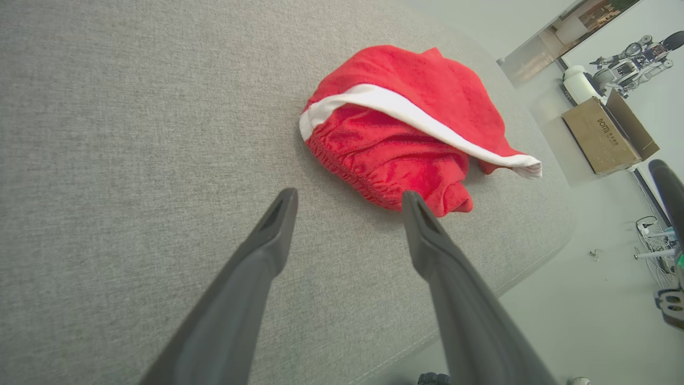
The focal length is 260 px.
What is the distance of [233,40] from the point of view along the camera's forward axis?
8.03 inches

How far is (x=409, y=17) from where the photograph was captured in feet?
1.397

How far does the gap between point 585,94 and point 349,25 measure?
363.2 centimetres

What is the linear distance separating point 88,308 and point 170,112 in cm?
11.2

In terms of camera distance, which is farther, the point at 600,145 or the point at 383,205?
the point at 600,145

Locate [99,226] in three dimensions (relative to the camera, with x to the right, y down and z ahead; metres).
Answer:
(-0.118, 0.021, 0.123)

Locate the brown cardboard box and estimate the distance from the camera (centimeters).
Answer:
[609, 137], 195.3 centimeters

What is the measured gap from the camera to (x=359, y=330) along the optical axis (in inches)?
7.25

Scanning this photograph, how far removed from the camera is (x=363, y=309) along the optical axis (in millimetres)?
188

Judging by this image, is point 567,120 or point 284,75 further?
point 567,120

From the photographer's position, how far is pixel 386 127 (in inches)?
6.65

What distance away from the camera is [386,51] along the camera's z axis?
0.584 feet

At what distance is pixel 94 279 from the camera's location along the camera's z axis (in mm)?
117

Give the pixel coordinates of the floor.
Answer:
[577, 310]

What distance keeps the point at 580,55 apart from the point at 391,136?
194.06 inches

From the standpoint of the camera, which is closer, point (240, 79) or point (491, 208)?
point (240, 79)

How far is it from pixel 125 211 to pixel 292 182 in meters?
0.094

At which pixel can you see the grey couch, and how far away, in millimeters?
(106,107), 141 millimeters

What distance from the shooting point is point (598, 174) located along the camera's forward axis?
2.157m

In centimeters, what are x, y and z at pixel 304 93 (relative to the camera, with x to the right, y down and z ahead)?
(-3.1, -7.7, 22.0)
